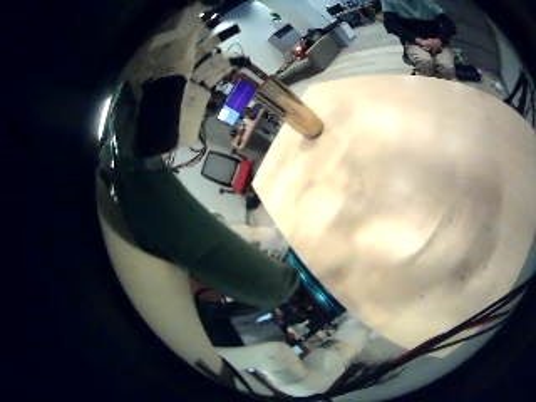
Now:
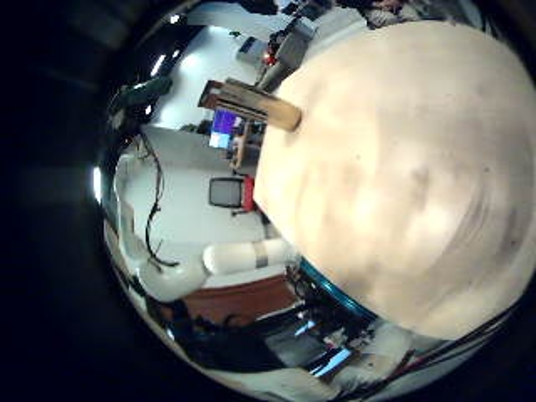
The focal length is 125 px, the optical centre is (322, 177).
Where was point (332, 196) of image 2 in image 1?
[332, 206]
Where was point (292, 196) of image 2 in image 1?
[295, 195]
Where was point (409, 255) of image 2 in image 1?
[380, 264]
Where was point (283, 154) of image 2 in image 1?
[295, 156]
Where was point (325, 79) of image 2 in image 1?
[352, 104]
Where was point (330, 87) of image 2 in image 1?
[354, 114]
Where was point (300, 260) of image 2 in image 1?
[286, 251]
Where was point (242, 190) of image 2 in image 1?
[236, 170]
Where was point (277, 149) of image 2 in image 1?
[290, 149]
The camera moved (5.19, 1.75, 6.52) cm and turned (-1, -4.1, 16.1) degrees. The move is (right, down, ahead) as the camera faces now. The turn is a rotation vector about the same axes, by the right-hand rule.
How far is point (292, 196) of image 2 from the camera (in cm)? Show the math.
Same point in image 1: (295, 195)
Lens distortion: small
Without the rotation = (295, 195) rotated by (1, 4.1, -16.1) degrees = (310, 198)
Shift in x = 310 - 292 = 18 px
Pixels from centre = 310 - 322 = -12 px
Depth = (focal length * move right - pixels from centre * move ahead) / shift = (125 * 5.19 - (-12) * 6.52) / 18 = (648.75 - (-78.24)) / 18 = 726.99 / 18 = 40.4 cm
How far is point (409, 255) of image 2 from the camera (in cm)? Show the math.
Same point in image 1: (380, 264)
Lens distortion: too large to triangulate
Depth ~ 15.6 cm
